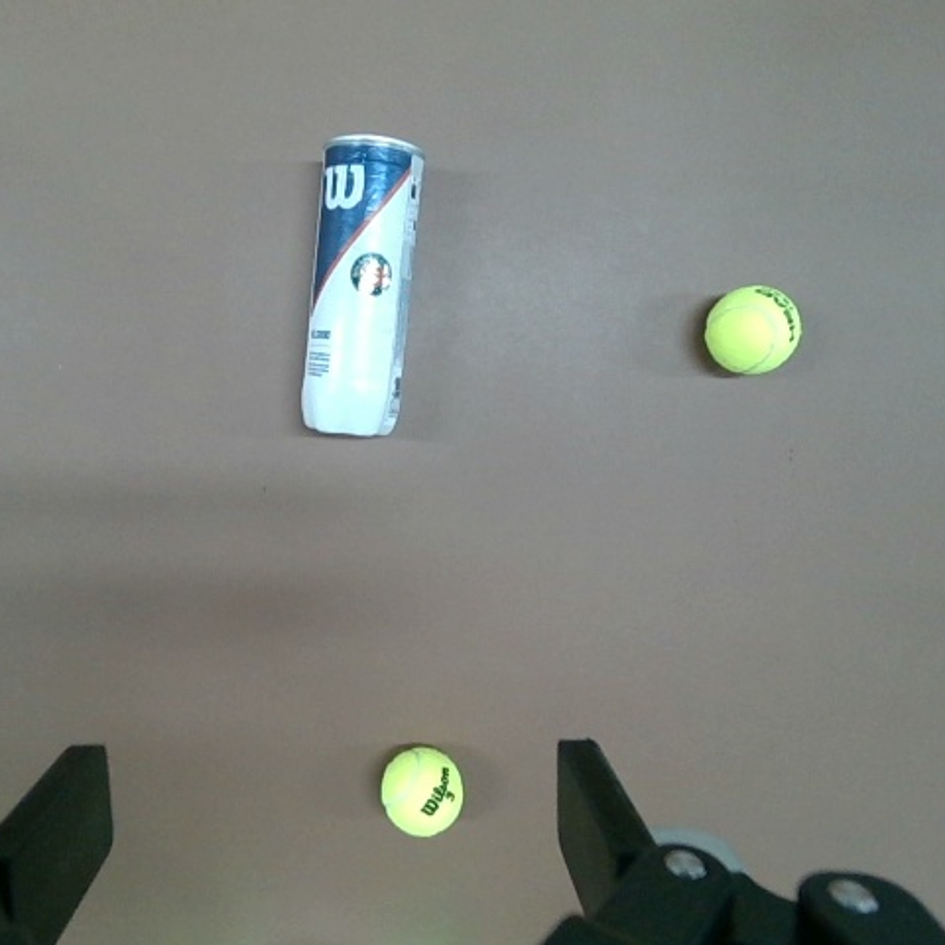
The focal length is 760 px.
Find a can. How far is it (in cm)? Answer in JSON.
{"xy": [373, 176], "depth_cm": 52.7}
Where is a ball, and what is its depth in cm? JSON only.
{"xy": [755, 323], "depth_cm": 56.7}
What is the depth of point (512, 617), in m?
0.65
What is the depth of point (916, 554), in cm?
64.3
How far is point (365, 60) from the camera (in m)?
0.59
